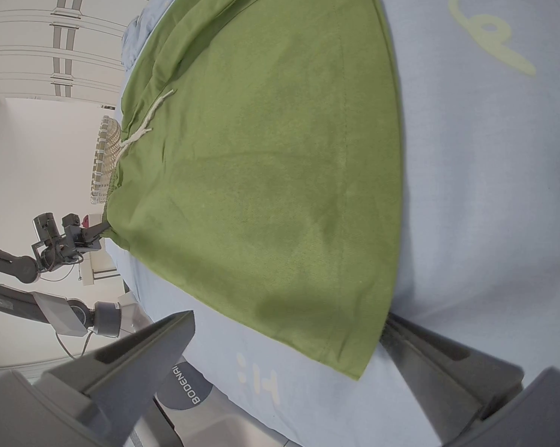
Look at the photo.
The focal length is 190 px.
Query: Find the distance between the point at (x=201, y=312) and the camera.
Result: 18.0 cm
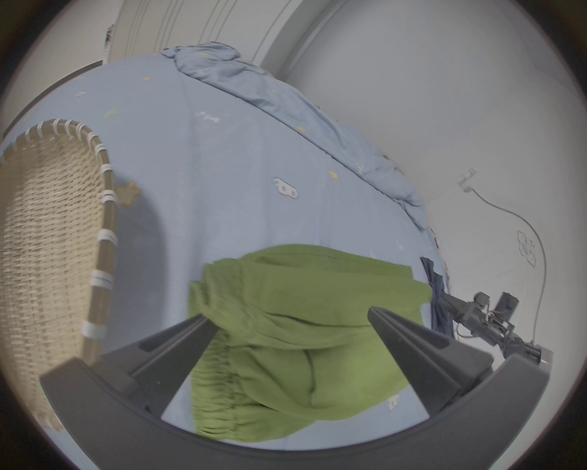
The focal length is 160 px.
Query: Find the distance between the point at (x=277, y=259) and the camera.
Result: 18.0 cm
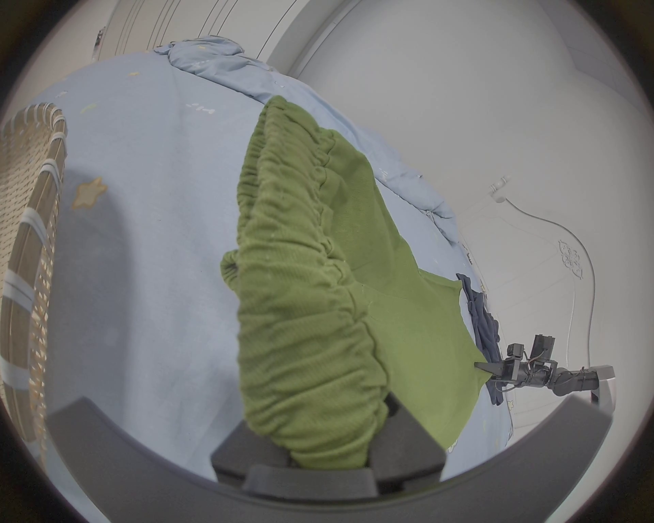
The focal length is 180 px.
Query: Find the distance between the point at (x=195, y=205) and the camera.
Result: 12.4 cm
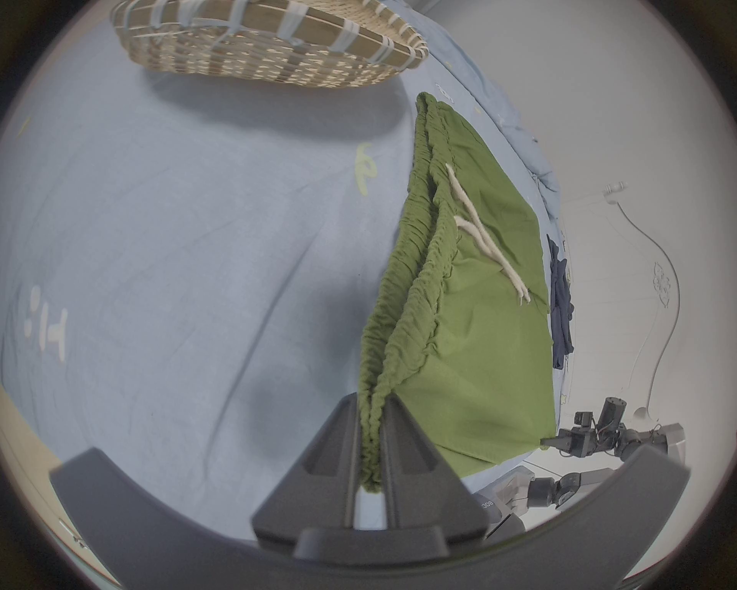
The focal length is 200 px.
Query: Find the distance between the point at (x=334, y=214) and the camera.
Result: 12.1 cm
